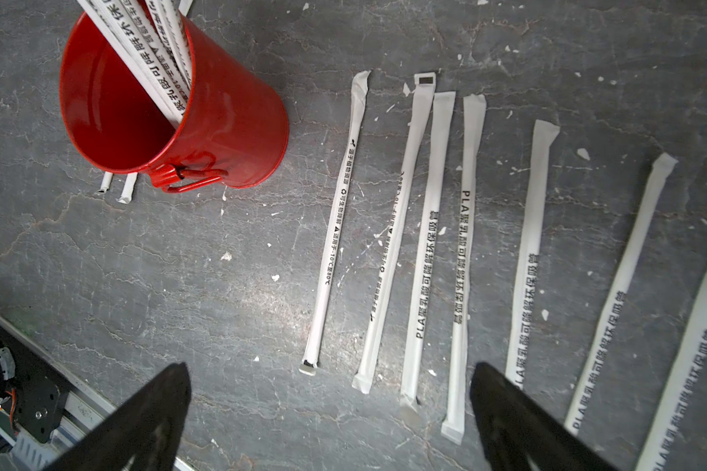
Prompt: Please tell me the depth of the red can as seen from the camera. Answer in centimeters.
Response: 18.0 cm.

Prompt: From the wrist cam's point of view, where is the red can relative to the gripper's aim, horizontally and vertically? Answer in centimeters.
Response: 6.6 cm to the left; 4.3 cm up.

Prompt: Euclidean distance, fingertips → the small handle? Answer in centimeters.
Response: 13.5 cm.

